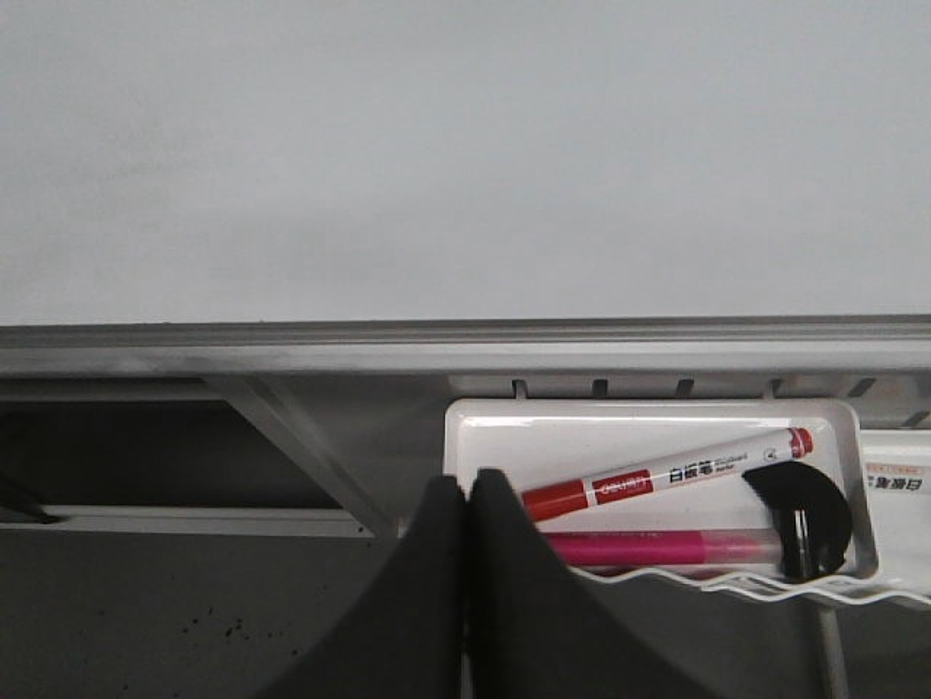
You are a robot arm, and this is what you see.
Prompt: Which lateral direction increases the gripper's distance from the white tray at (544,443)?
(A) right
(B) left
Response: B

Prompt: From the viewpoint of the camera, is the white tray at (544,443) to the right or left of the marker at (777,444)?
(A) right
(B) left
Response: B

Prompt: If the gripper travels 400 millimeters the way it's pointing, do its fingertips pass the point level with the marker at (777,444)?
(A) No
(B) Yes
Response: B

